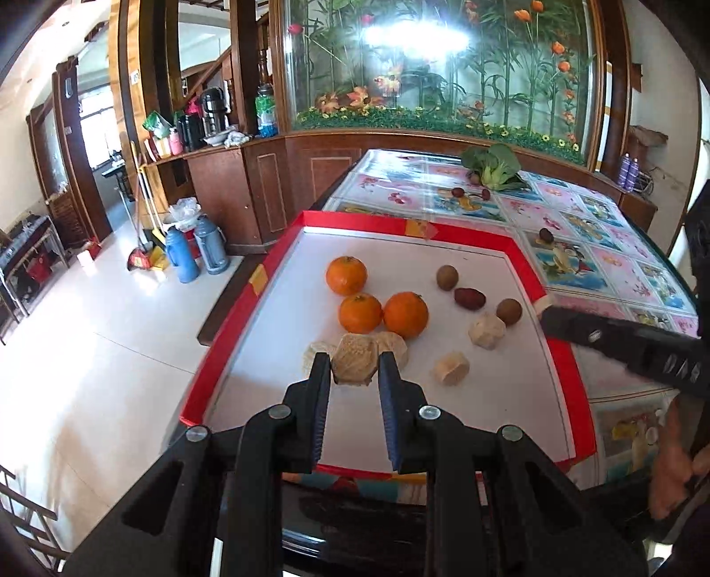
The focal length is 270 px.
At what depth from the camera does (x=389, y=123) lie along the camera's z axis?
4.034ft

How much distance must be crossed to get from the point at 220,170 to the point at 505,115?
1.61 m

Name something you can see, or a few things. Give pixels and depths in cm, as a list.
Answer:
- picture-patterned cloth (577, 231): 37.7 cm
- leafy green vegetable (493, 167): 46.7 cm
- dark red fruit (469, 298): 22.5 cm

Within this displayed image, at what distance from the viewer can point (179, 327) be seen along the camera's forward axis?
4.073 ft

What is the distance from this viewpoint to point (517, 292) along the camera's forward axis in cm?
25.3

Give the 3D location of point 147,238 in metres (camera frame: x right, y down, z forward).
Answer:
(-1.677, -0.444, 1.750)

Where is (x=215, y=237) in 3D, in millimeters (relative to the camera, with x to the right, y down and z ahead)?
(-812, -330, 1460)

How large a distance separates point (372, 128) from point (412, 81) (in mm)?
353

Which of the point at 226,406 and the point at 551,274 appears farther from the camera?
the point at 551,274

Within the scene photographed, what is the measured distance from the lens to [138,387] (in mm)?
942

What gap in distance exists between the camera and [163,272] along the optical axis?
1614 millimetres

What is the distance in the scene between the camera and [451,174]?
561mm

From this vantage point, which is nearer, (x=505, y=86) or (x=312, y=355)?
(x=312, y=355)

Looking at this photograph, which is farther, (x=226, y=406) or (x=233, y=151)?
(x=233, y=151)

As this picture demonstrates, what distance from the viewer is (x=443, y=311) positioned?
0.23m

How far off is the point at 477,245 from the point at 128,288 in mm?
2156

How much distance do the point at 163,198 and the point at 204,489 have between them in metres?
2.12

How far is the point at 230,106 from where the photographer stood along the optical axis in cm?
130.1
